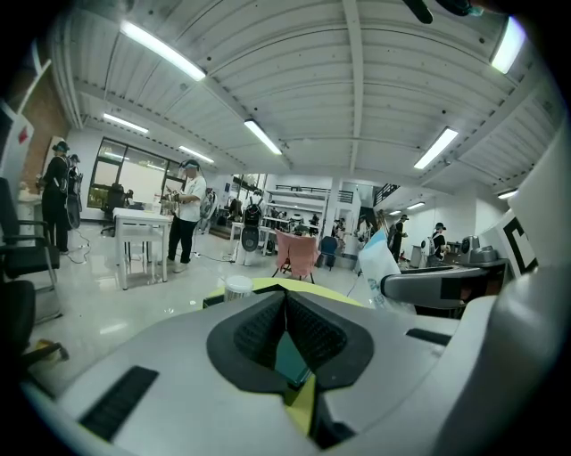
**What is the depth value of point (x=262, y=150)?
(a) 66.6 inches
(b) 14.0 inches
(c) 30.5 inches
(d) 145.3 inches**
d

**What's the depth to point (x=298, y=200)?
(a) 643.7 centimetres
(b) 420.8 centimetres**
b

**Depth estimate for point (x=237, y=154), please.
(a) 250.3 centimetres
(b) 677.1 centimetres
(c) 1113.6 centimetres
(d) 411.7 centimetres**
d

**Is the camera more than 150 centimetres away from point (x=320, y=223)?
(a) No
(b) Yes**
b

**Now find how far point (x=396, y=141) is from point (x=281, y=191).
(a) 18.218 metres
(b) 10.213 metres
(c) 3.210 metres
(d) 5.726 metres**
c

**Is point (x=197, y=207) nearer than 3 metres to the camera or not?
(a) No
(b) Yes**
b

